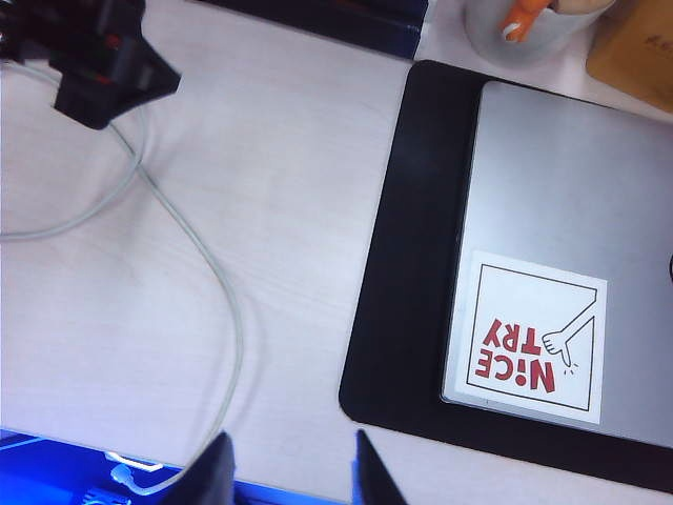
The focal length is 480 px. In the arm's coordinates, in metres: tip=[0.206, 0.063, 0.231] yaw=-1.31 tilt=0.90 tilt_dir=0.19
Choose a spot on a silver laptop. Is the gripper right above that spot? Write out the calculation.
Silver laptop: pixel (562, 328)
Where the gripper would land: (298, 428)
Gap right in the picture ≈ 0.164 m
Gap up in the picture ≈ 0.063 m
Picture right, in the arm's axes = (cos(yaw), sin(yaw)) = (cos(-1.31), sin(-1.31)) = (0.258, -0.966)
Picture up, in the arm's axes = (-sin(yaw), cos(yaw)) = (0.966, 0.258)
Move = gap right × picture right + gap up × picture up = 0.164 × (0.258, -0.966) + 0.063 × (0.966, 0.258) = (0.103, -0.142) m
Goal = tip + move = (0.206, 0.063) + (0.103, -0.142) = (0.309, -0.079) m
Distance to move = √(0.103² + (-0.142)²) = 0.175 m
Lined up (within 0.02 m)? 0.175 ≥ 0.02, so no
